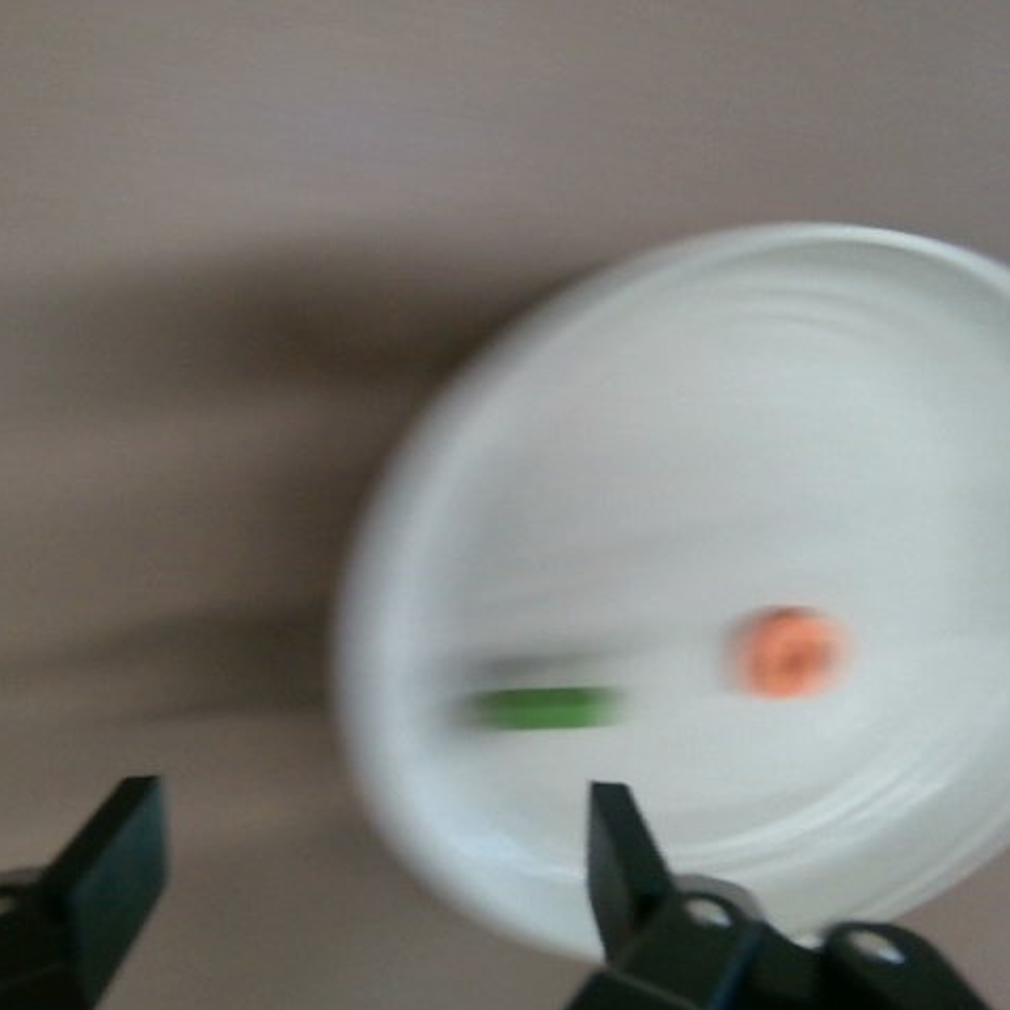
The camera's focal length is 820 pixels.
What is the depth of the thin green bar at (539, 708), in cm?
22.6
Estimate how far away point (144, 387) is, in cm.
18.9
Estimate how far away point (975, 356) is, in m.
0.191
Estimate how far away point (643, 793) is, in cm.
23.2
